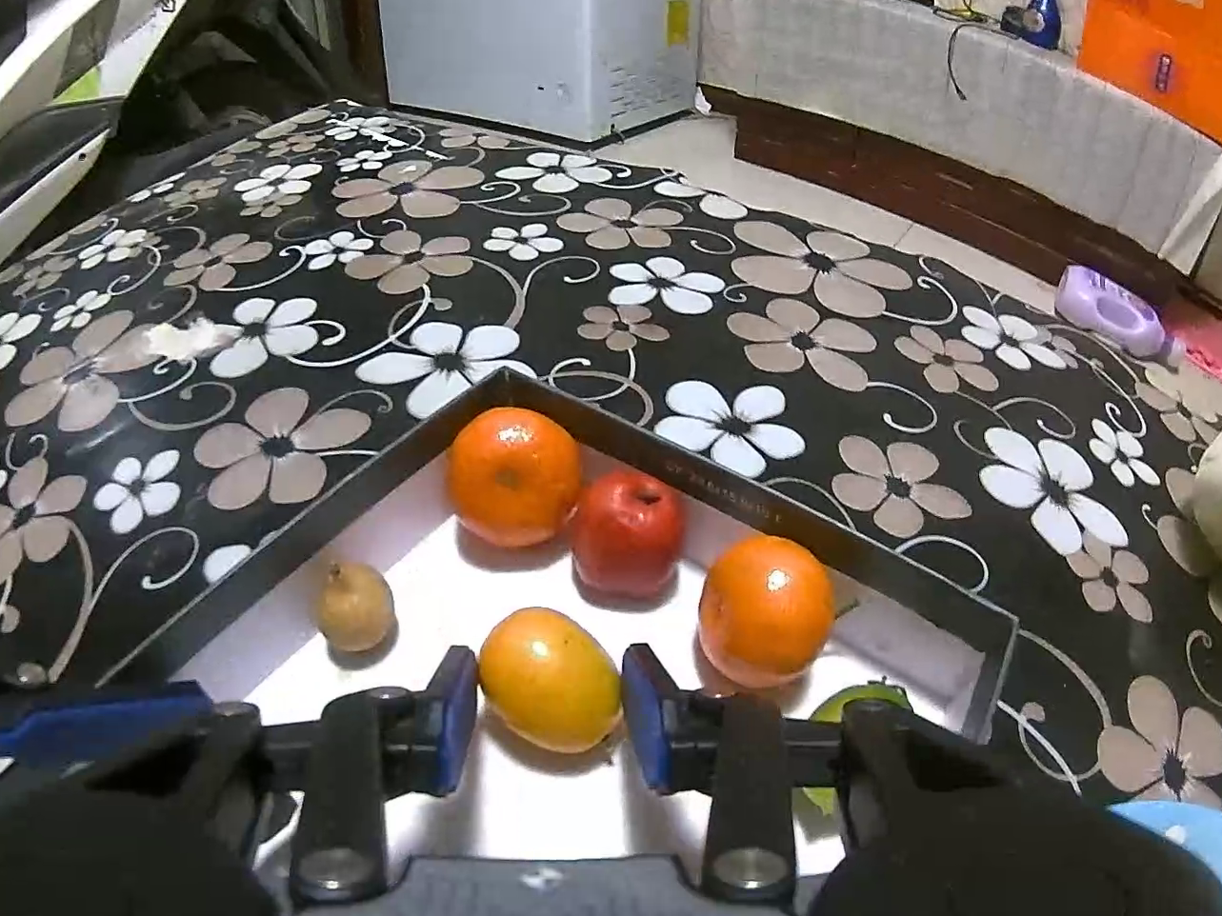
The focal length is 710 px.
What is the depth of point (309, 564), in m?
0.19
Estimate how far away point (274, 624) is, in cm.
19.1
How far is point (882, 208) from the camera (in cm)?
146.7
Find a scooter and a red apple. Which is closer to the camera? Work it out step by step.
Scooter: pixel (1, 89), depth ≈ 63.9 cm
Red apple: pixel (626, 531), depth ≈ 19.3 cm
Depths: 19.3 < 63.9
Closer to the camera: red apple
